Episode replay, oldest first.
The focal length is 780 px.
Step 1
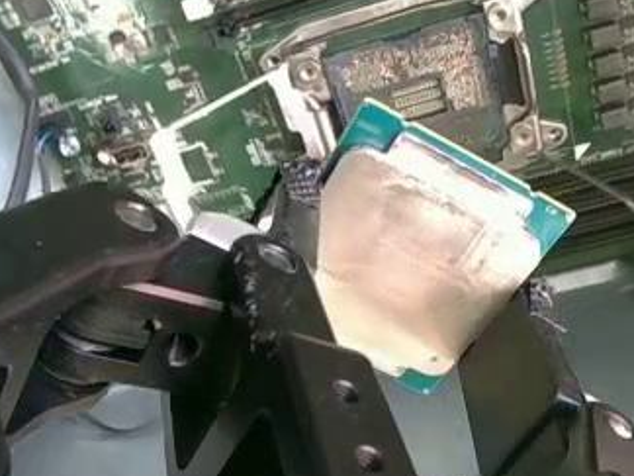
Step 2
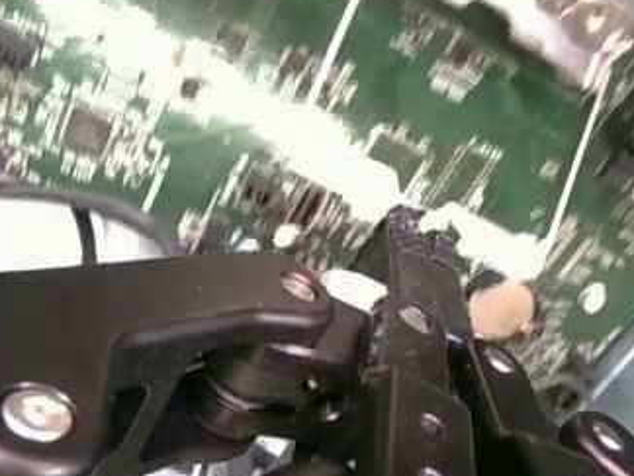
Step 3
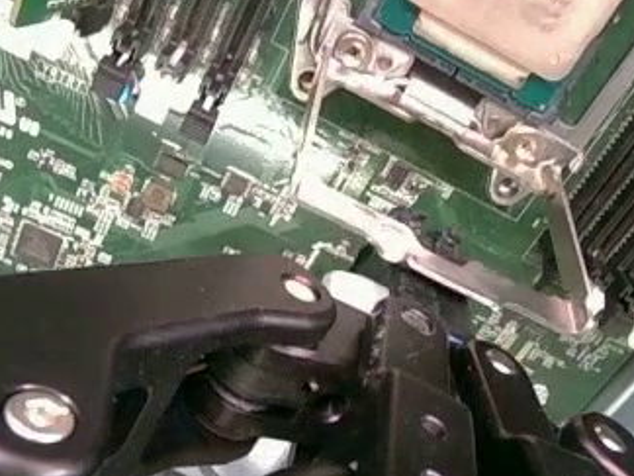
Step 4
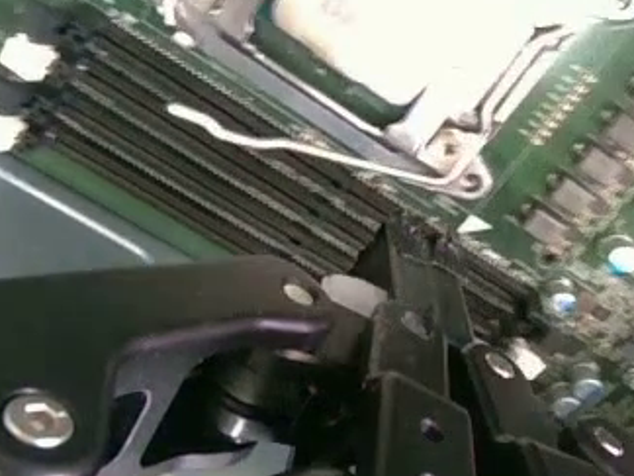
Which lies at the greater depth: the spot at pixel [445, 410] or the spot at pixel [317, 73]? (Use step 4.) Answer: The spot at pixel [317, 73] is the farther one.
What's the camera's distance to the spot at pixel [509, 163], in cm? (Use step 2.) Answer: Close to 20.6 cm.
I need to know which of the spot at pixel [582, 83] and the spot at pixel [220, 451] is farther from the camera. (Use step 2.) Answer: Probably the spot at pixel [582, 83].
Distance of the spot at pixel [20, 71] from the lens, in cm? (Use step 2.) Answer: Looks like 20.1 cm.
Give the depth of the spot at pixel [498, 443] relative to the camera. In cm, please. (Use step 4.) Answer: Its depth is about 10.0 cm.
